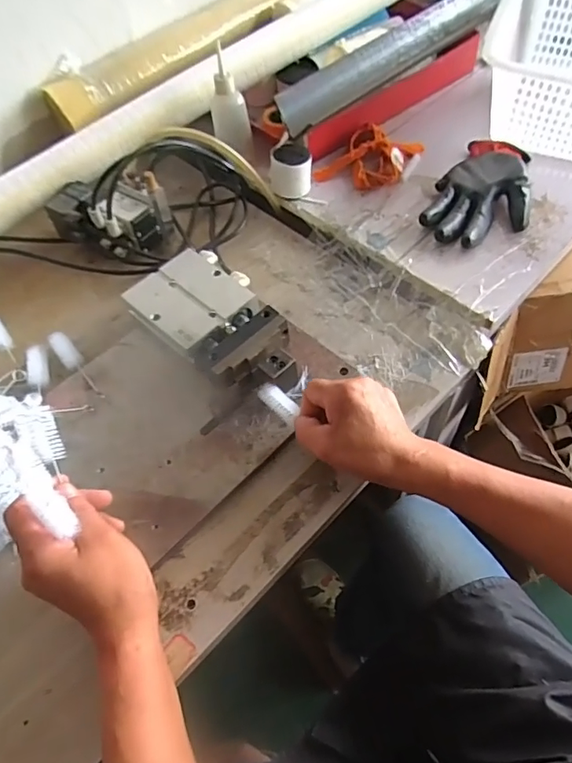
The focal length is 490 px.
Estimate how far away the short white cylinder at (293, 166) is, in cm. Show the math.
Endpoints: (290, 140), (290, 200)
Actual size ≈ 7.5 cm
Size in the image = 200 − 140 = 60 px
Depth = focal length × actual size / size in the image = 490 × 7.5 / 60 = 61.2 cm
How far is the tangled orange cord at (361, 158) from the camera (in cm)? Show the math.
Endpoints: (313, 178), (423, 147)
Actual size ≈ 15.3 cm
Size in the image = √((423 − 313)² + (178 − 147)²) = 114 px
Depth = focal length × actual size / size in the image = 490 × 15.3 / 114 = 65.8 cm
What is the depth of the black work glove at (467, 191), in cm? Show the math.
Endpoints: (418, 216), (529, 216)
Actual size ≈ 13.9 cm
Size in the image = 529 − 418 = 111 px
Depth = focal length × actual size / size in the image = 490 × 13.9 / 111 = 61.4 cm
